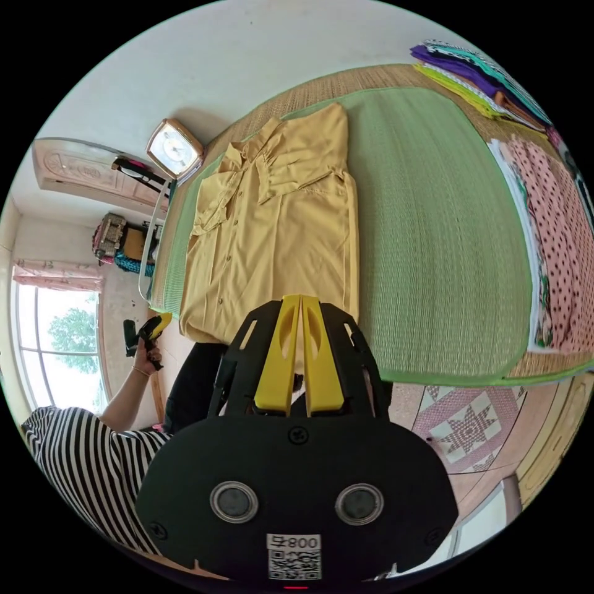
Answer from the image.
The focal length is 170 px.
[request] Say the depth of point (163, 394).
[reply] 2.17 m
[request] Between point (174, 369) and point (431, 283), which is nearer the lens?
[reply] point (431, 283)
[request] How far is point (411, 163) from where the picture was taken?
[reply] 0.19 m
[request] Not the pixel distance, the real one: how far is point (393, 159) from point (411, 163)?
[reply] 0.03 m
[request] quick check: point (150, 236) or point (393, 159) closer to cam?
[reply] point (393, 159)
